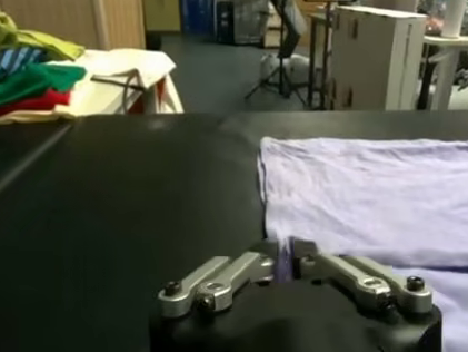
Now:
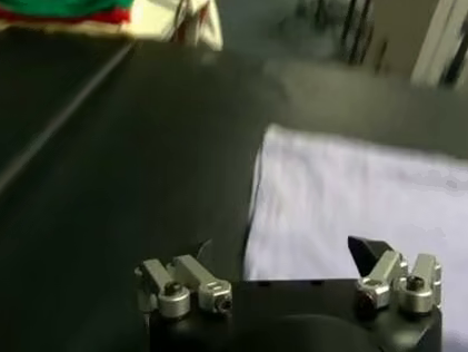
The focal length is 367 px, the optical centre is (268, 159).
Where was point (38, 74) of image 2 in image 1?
out of view
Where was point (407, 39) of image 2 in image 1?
[368, 80]
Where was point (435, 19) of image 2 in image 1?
[390, 55]
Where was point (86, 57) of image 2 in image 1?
[18, 141]
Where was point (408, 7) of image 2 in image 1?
[362, 51]
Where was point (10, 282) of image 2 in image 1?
out of view
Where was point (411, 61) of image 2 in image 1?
[378, 100]
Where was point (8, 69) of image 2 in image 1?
out of view
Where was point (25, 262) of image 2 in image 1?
out of view
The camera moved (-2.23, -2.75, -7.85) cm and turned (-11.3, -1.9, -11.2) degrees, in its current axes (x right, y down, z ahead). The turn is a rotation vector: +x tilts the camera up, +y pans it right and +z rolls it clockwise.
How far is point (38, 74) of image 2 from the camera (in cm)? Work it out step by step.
In image 1: out of view, so can't triangulate
Depth by eye ≈ 49.9 cm
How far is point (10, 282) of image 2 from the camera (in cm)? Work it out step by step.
In image 1: out of view, so can't triangulate
Depth by eye ≈ 26.1 cm
